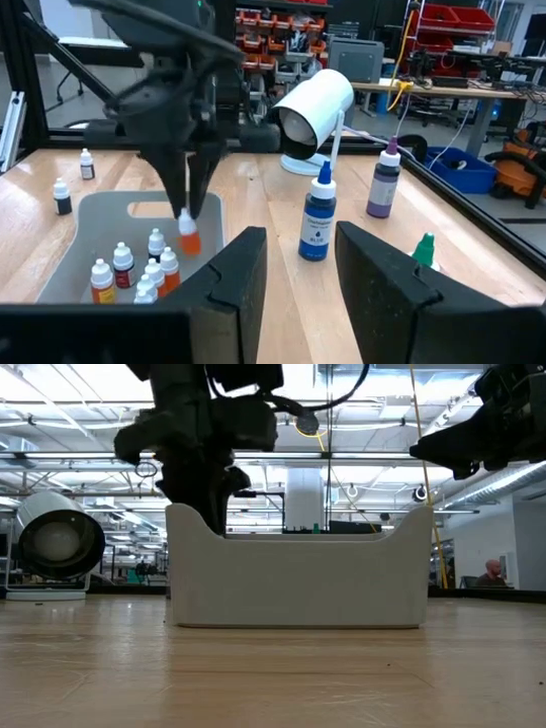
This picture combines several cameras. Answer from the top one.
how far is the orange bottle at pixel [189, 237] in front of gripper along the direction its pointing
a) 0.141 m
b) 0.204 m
b) 0.204 m

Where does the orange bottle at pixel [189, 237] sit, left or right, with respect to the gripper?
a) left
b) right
a) left

